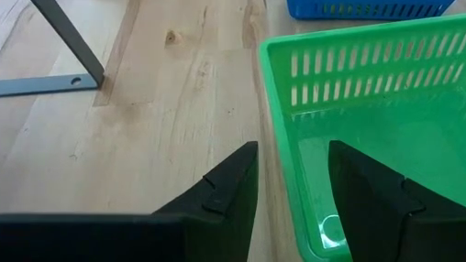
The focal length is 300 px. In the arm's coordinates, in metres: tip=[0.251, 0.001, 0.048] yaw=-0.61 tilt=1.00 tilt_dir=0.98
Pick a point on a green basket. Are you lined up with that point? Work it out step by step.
Green basket: at (431, 91)
Spot straight below the gripper: (294, 163)
Offset right in the image ≈ 0.097 m
Offset up in the image ≈ 0.075 m
Image right, in the arm's axes = (cos(yaw), sin(yaw)) = (cos(-0.61), sin(-0.61)) = (0.820, -0.573)
Image up, in the arm's axes = (-sin(yaw), cos(yaw)) = (0.573, 0.820)
Move = offset right × image right + offset up × image up = 0.097 × (0.820, -0.573) + 0.075 × (0.573, 0.820) = (0.123, 0.006) m
New position = tip + move = (0.251, 0.001) + (0.123, 0.006) = (0.374, 0.007) m
Distance to move = √(0.123² + 0.006²) = 0.123 m
Lined up (within 0.02 m)? 0.123 ≥ 0.02, so no
